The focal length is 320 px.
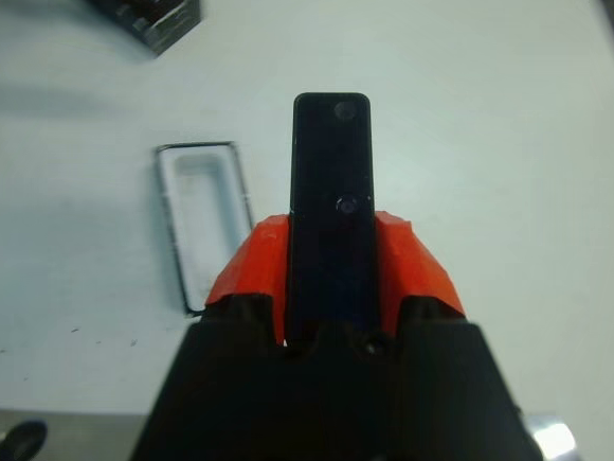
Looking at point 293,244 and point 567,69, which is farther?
point 567,69

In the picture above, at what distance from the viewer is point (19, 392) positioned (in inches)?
6.94

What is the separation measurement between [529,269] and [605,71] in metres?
0.325

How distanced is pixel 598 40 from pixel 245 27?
0.479 m

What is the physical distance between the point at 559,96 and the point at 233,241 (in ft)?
1.326

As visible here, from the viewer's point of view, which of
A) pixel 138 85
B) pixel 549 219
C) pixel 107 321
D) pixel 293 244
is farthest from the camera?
pixel 549 219

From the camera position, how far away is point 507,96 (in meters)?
0.331

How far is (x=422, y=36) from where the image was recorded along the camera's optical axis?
31.7 centimetres

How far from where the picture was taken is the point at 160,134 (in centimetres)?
22.8

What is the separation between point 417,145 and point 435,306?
0.804 ft

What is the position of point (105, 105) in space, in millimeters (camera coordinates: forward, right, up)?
(223, -133, 82)

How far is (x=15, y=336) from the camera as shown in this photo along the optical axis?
0.182m

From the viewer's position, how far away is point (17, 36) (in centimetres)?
21.8

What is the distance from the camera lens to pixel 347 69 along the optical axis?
0.283m

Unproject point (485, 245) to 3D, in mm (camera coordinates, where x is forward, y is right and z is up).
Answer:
(280, 164, -14)

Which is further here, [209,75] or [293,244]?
[209,75]

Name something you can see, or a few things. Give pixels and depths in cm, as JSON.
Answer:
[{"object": "box", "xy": [205, 224], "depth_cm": 22.0}]

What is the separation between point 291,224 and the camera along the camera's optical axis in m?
0.108
